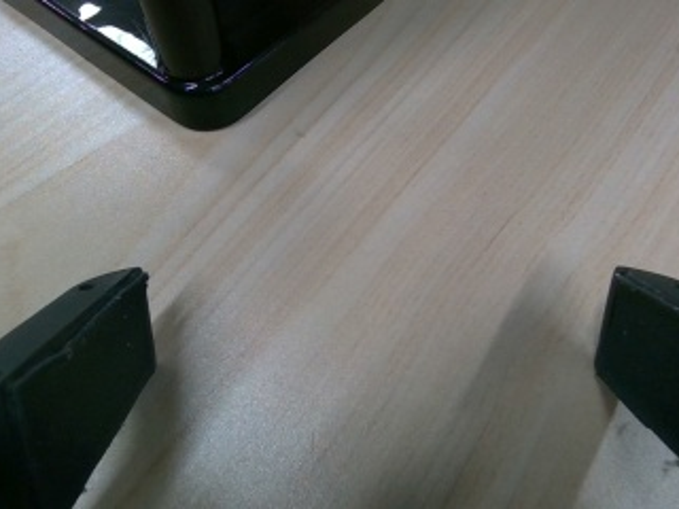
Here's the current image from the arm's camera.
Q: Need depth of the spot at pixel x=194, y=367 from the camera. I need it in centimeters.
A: It's 9.6 cm away.
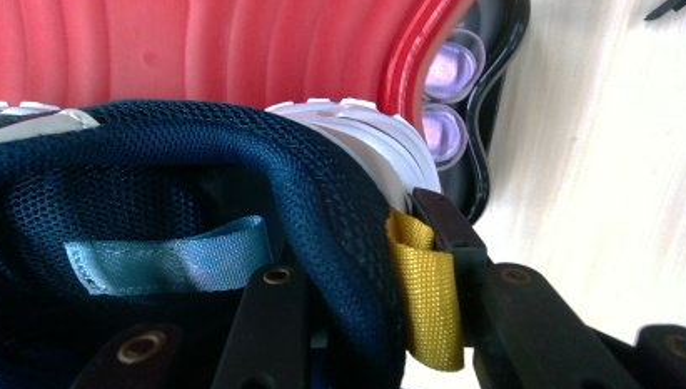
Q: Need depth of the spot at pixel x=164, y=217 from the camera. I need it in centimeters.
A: It's 9.3 cm away.
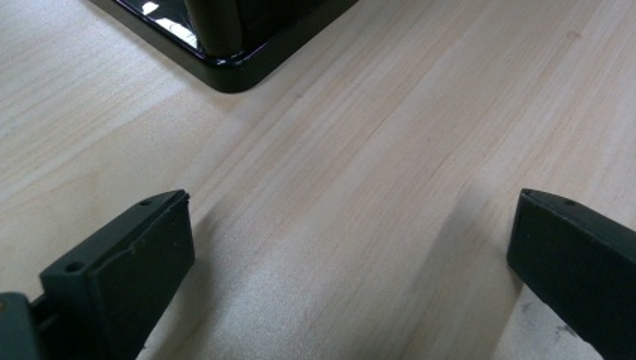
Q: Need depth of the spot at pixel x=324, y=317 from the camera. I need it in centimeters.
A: It's 9.0 cm away.
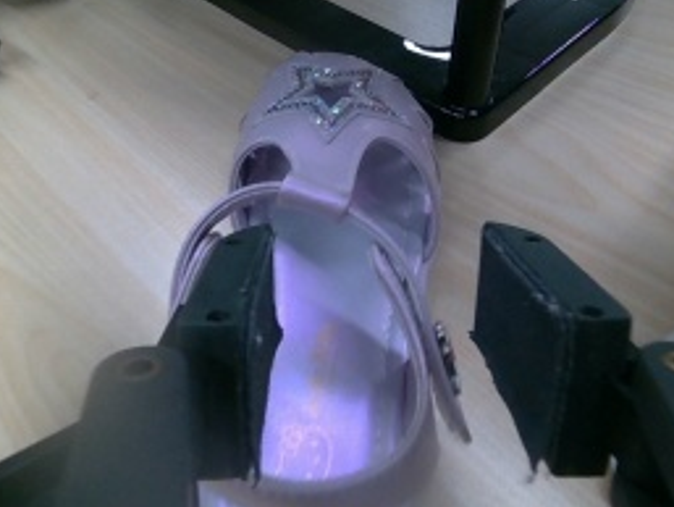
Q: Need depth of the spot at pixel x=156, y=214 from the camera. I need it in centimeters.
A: It's 21.6 cm away.
